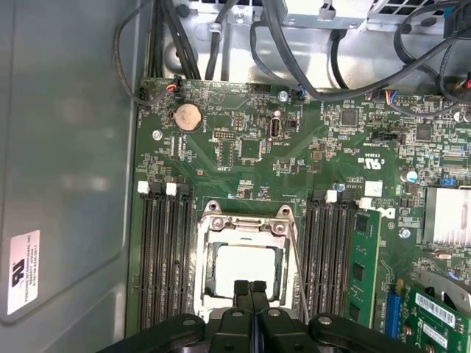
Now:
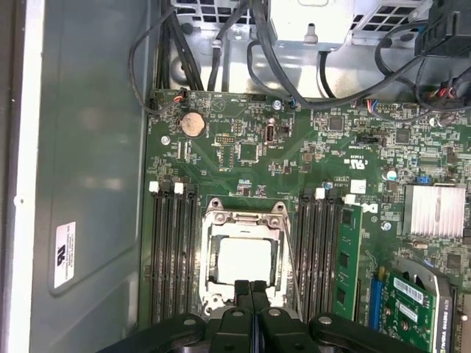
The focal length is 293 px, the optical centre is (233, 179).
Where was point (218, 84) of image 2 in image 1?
[217, 73]
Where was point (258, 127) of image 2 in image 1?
[262, 121]
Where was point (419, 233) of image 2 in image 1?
[442, 242]
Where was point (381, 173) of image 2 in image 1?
[399, 174]
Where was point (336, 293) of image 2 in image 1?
[349, 309]
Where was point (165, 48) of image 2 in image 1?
[159, 32]
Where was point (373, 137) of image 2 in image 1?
[391, 133]
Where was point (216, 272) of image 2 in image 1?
[213, 284]
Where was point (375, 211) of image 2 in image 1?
[392, 216]
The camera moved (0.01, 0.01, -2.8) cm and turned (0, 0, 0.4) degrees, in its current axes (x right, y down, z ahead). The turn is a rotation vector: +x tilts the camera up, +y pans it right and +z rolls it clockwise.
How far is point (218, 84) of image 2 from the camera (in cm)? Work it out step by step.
Same point in image 1: (217, 73)
Lens distortion: small
With the camera's turn undone = (217, 73) rotated by (0, 0, -0.4) degrees = (216, 73)
Shift in y = 73 - 84 = -11 px
Pixels from centre = 73 - 179 = -106 px
Depth = (focal length * move down - pixels from centre * move ahead) / shift = (293 * 0.01 - (-106) * (-2.8)) / (-11) = (2.93 - 296.8) / (-11) = -293.87 / (-11) = 26.7 cm
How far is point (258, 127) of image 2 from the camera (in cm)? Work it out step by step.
Same point in image 1: (262, 121)
Lens distortion: small
With the camera's turn undone = (262, 121) rotated by (0, 0, -0.4) degrees = (262, 121)
Shift in y = 121 - 127 = -6 px, too small to triangulate
Estimated depth: about 25.2 cm
